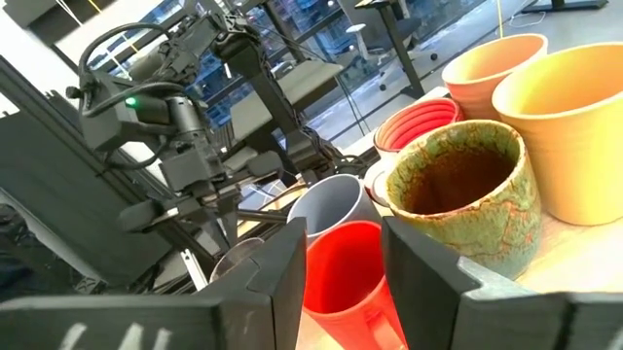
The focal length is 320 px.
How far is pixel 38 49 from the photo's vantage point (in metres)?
3.272

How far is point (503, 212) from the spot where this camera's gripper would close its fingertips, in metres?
0.132

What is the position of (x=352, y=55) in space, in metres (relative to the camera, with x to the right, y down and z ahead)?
(0.422, -1.464, 3.849)

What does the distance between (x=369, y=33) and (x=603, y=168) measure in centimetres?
361.4

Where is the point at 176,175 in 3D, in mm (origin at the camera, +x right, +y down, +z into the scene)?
(-146, 0, 325)

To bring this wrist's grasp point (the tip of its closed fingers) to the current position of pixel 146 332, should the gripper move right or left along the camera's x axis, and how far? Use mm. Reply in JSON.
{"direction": "left", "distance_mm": 30}

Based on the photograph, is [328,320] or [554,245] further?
[554,245]

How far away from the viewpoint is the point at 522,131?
0.711ft

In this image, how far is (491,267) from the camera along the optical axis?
0.217 metres

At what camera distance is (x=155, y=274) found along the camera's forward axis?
9.580 feet

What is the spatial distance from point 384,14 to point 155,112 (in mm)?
2867

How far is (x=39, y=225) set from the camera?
2.593 meters

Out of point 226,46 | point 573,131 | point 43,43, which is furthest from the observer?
point 43,43

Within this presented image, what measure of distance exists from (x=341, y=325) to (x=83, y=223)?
3.265 metres

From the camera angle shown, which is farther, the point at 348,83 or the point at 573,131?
the point at 348,83

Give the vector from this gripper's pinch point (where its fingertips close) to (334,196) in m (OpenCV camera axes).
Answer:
(0.008, 0.005, 0.248)

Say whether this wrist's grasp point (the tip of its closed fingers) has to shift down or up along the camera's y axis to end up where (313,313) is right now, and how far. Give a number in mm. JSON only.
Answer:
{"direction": "down", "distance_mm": 77}

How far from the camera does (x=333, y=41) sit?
3770mm

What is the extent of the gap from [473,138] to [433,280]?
8.47 inches

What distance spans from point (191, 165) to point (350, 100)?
12.314 feet

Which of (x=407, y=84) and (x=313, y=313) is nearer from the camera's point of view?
(x=313, y=313)

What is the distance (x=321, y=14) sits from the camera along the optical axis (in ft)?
11.915

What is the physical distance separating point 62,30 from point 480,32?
4550 mm

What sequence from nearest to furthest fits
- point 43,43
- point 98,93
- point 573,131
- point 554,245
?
point 573,131 → point 554,245 → point 98,93 → point 43,43

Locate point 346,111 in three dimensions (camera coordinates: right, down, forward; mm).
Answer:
(331, -766, 3761)

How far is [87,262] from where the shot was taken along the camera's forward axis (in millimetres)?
2777

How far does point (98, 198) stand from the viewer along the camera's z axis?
2.765 metres
